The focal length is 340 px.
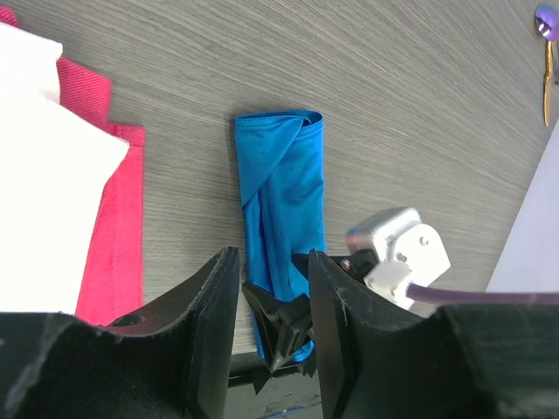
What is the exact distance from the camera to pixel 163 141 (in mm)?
252

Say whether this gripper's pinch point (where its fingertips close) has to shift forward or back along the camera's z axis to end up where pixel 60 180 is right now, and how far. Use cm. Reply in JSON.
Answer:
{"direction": "forward", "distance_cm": 3.3}

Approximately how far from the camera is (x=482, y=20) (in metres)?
0.441

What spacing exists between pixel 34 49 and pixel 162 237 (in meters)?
0.150

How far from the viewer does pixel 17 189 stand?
0.172 m

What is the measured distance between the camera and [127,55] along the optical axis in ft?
0.726

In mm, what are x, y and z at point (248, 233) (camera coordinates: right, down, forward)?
(-29, 20, 314)

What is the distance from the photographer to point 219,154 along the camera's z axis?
11.09 inches

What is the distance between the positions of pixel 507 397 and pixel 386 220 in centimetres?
16.3

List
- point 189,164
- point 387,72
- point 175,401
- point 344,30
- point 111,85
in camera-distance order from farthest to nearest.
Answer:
point 387,72
point 344,30
point 189,164
point 111,85
point 175,401

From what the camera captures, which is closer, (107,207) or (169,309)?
(169,309)

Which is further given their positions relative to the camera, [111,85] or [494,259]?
[494,259]

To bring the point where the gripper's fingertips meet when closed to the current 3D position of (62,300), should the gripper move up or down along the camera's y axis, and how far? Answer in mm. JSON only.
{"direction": "down", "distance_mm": 36}

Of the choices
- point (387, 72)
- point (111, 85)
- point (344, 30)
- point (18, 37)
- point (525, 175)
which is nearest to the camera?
point (18, 37)

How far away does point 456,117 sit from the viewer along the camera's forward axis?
474 millimetres

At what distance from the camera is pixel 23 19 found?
18.8 cm

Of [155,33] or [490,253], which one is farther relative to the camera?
[490,253]

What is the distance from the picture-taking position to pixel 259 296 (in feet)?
0.931

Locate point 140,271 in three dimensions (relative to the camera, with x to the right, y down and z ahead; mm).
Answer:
(-110, 47, 267)

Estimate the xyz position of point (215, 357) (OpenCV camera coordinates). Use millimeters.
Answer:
(-18, 39, 92)

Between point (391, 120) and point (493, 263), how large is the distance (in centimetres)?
52.1

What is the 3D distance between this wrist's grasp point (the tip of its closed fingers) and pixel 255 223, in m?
0.166

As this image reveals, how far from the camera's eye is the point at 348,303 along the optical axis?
0.082 meters

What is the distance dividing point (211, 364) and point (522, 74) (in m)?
0.673

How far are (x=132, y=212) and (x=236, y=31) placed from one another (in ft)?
0.513

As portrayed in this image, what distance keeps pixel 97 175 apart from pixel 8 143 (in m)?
0.045

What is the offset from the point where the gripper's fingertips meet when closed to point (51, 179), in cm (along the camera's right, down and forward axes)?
(-11.8, -3.5, 3.0)
